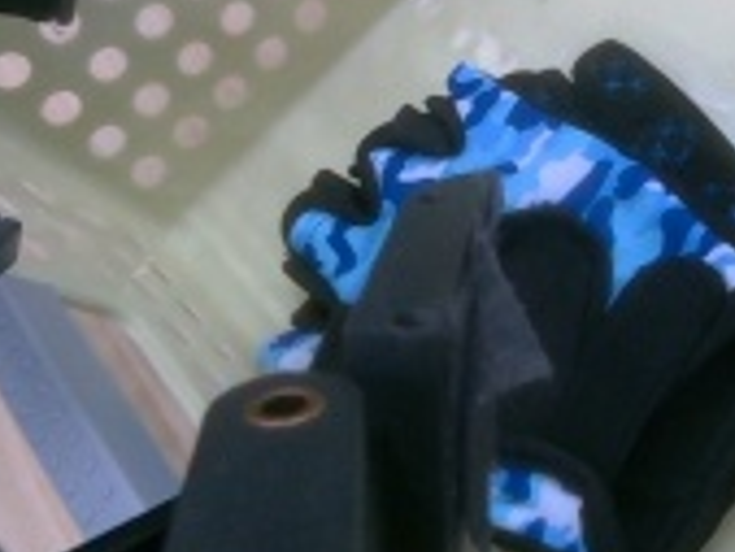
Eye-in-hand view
Seen from the camera, the spot at (141, 2) lies at a depth of 23.6 cm.
From the spot at (628, 154) to the spot at (358, 110) it is 9.4 cm.
From the lens, the spot at (628, 193) is about 18.9 cm away.
Seen from the camera, the spot at (76, 506) lies at a depth of 15.9 cm.
In camera coordinates, the spot at (515, 93) has a depth of 21.7 cm.
Depth-wise, of the spot at (628, 154) and the spot at (202, 267), the nearer is the spot at (628, 154).
In camera coordinates, the spot at (358, 110) has a depth of 26.6 cm.
distance from the spot at (515, 93) to the spot at (202, 267) is roughly 10.3 cm
